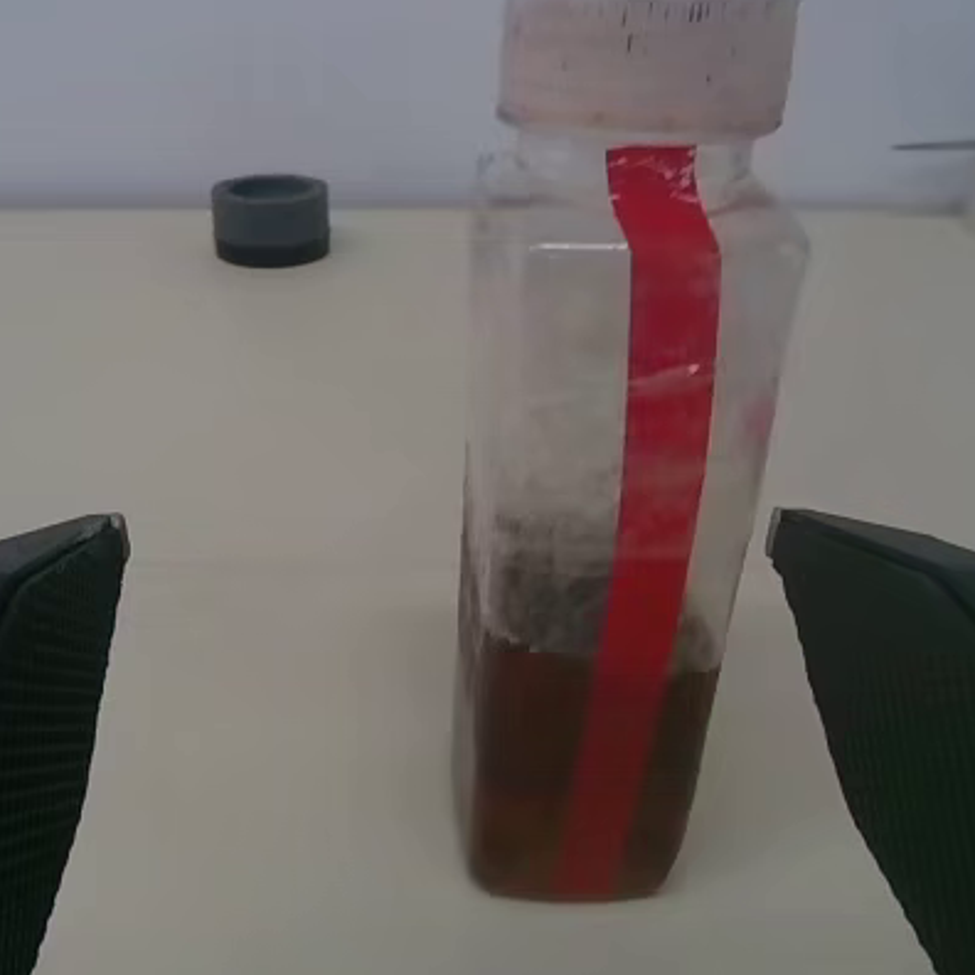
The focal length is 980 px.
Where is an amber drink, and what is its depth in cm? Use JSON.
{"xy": [589, 762], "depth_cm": 16.6}
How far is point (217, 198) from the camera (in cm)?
52.6
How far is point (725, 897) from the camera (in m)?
0.183
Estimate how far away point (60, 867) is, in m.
0.081
